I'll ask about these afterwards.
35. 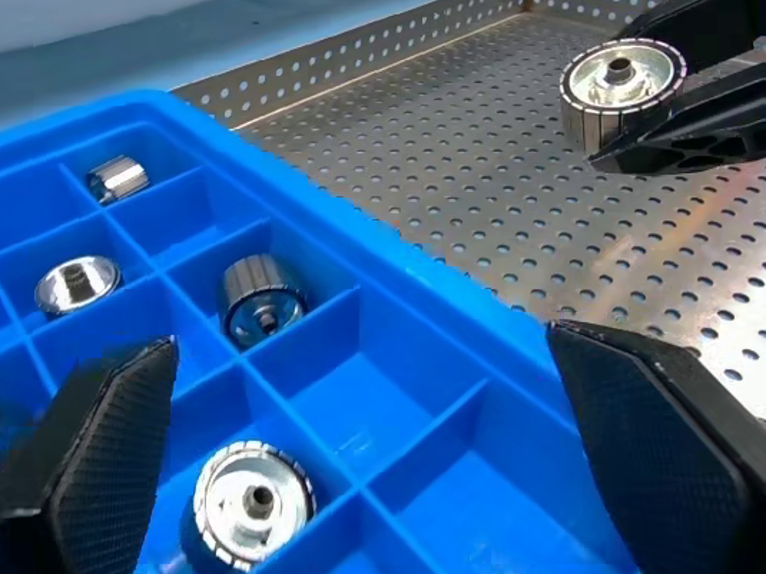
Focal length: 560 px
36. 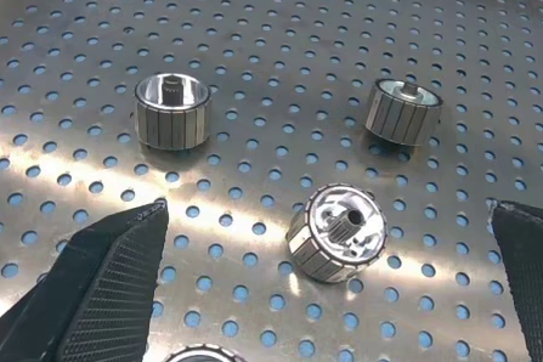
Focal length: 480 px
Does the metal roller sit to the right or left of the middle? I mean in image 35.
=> Right.
